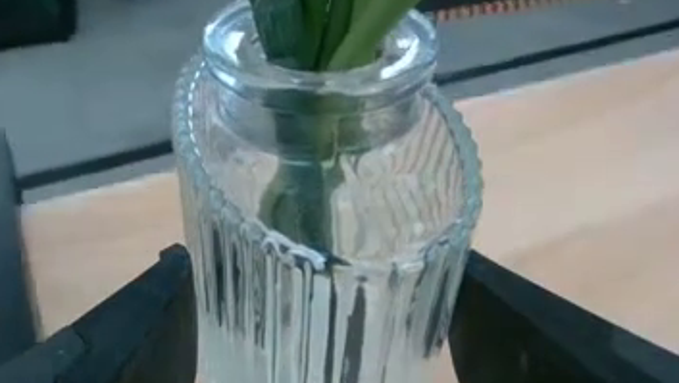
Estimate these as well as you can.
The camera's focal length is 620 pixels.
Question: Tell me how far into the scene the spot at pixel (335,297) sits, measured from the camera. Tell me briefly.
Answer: In this image, the depth of the spot at pixel (335,297) is roughly 88 millimetres.

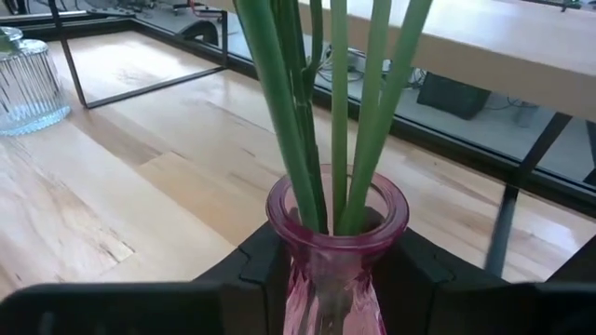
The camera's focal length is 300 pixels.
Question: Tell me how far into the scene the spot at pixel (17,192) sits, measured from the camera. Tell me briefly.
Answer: In this image, the depth of the spot at pixel (17,192) is roughly 219 millimetres.

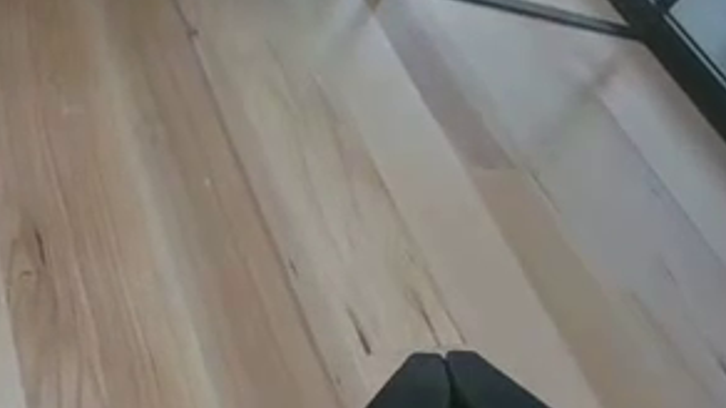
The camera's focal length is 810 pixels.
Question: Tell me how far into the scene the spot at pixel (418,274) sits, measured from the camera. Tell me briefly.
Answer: In this image, the depth of the spot at pixel (418,274) is roughly 262 millimetres.

